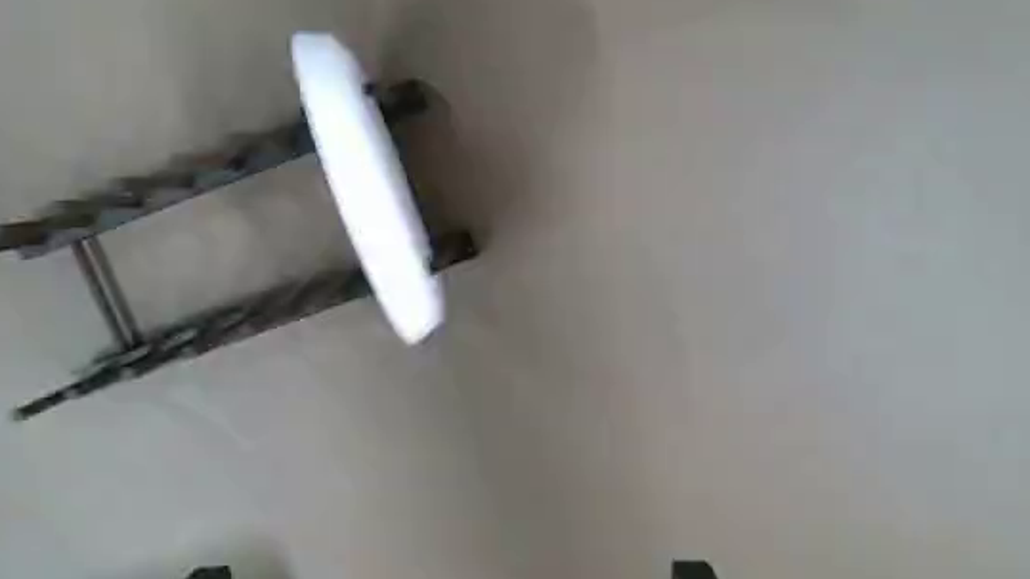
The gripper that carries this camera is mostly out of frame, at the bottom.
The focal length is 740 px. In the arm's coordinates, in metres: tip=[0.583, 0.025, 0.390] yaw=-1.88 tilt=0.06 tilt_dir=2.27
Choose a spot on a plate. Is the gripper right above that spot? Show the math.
Plate: pixel (369, 186)
Spot straight below the gripper: (508, 296)
Error right in the image ≈ -0.059 m
Error up in the image ≈ 0.080 m
Image right, in the arm's axes = (cos(yaw), sin(yaw)) = (cos(-1.88), sin(-1.88)) = (-0.304, -0.953)
Image up, in the arm's axes = (-sin(yaw), cos(yaw)) = (0.953, -0.304)
Move = error right × image right + error up × image up = -0.059 × (-0.304, -0.953) + 0.080 × (0.953, -0.304) = (0.094, 0.032) m
Goal = tip + move = (0.583, 0.025) + (0.094, 0.032) = (0.677, 0.057) m
Length of the move = √(0.094² + 0.032²) = 0.099 m
Lined up (within 0.02 m)? 0.099 ≥ 0.02, so no
